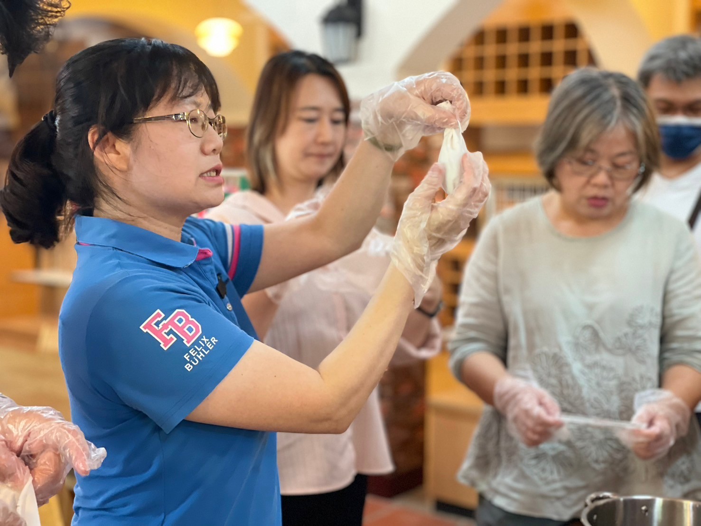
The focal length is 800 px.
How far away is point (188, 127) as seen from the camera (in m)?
1.15

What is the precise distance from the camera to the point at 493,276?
77.9 inches

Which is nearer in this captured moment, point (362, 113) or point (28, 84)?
point (362, 113)

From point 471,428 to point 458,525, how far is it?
0.53 meters

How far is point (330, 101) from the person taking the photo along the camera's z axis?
79.6 inches

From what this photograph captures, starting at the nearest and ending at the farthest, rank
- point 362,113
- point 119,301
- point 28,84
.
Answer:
1. point 119,301
2. point 362,113
3. point 28,84

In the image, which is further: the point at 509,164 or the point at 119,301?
the point at 509,164

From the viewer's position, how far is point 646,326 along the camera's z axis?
1.84 metres

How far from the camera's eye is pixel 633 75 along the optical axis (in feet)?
13.5

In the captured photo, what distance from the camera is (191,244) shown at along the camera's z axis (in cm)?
132

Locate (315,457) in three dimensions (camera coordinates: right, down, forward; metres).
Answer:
(-0.08, 0.45, 1.86)

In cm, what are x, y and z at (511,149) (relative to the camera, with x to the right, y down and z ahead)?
(111, -78, 551)

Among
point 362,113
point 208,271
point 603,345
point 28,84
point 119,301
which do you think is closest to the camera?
point 119,301

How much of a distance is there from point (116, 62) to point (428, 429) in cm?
373

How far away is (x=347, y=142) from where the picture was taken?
3121 mm

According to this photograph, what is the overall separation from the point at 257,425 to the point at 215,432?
9cm

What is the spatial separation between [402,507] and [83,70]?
3871 mm

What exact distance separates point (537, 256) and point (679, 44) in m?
0.84

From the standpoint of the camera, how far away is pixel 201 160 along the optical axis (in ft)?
3.86

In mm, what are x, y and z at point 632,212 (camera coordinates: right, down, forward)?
(690, -122, 1952)

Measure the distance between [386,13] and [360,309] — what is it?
9.06 ft

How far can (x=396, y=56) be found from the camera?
169 inches

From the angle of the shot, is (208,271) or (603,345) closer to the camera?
(208,271)
